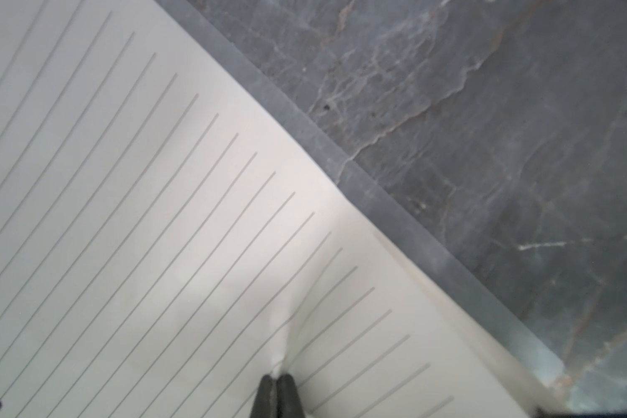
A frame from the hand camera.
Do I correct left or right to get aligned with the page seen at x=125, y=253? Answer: left
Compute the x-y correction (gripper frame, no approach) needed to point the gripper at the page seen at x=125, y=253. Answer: left by 53mm; up by 36mm
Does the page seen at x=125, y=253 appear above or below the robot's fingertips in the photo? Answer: above
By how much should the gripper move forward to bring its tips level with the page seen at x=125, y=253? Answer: 20mm
